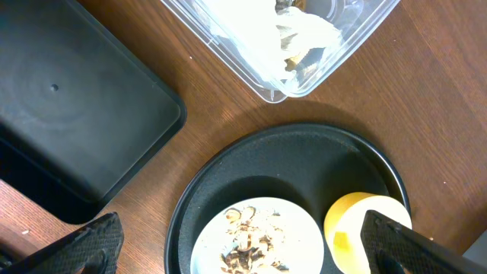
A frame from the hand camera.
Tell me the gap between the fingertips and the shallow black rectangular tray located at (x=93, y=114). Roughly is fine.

272 millimeters

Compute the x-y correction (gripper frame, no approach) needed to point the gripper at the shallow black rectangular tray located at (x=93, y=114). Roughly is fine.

left 179 millimeters, down 32 millimeters

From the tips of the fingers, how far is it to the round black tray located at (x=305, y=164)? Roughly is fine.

267 millimeters

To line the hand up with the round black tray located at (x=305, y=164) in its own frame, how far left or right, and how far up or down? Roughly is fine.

right 86 millimeters, down 114 millimeters

